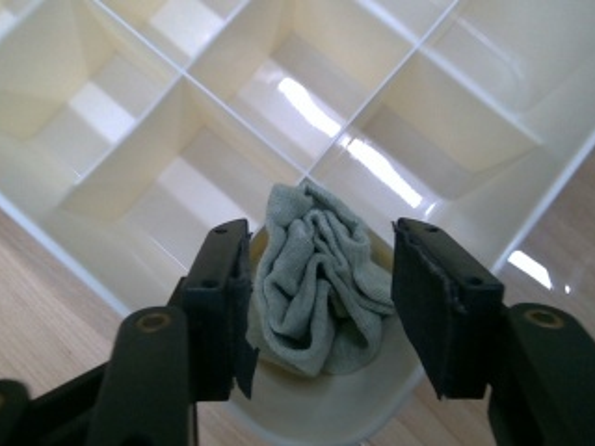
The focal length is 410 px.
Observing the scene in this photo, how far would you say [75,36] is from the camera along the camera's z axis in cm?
16.4

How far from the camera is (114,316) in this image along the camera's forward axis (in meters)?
0.178

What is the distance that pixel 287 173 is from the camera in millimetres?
158

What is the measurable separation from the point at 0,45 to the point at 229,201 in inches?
4.01

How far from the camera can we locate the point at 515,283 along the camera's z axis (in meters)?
0.186

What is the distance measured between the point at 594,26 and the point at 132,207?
0.668 ft

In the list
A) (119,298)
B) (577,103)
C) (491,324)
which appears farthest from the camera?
(577,103)

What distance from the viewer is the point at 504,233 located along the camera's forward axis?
0.117 metres

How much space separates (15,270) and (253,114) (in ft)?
0.424

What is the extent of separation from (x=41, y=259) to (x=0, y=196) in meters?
0.087

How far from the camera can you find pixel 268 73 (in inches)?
7.47

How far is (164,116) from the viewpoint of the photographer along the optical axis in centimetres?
15.0

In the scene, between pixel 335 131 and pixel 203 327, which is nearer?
pixel 203 327

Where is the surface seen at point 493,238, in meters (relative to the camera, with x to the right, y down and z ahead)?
(0.058, 0.005, 0.121)

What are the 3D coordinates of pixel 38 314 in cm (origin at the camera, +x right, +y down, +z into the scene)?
(-11.6, 4.1, 17.6)

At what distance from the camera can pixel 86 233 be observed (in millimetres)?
136

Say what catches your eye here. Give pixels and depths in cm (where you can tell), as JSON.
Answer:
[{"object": "cloth", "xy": [317, 279]}, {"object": "tray", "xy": [62, 140], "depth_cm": 18.4}]

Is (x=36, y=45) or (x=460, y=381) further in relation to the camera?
(x=36, y=45)
